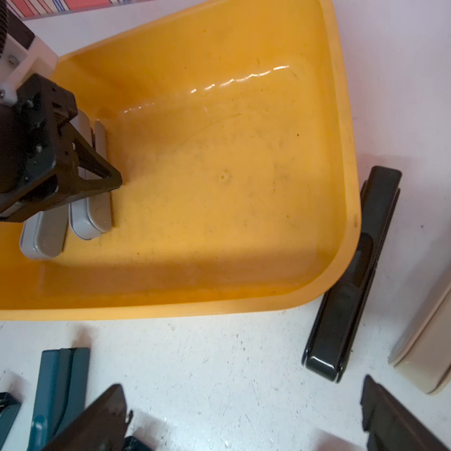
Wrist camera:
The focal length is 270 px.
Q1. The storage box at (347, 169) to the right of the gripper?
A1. yes

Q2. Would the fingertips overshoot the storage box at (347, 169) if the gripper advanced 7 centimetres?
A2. no

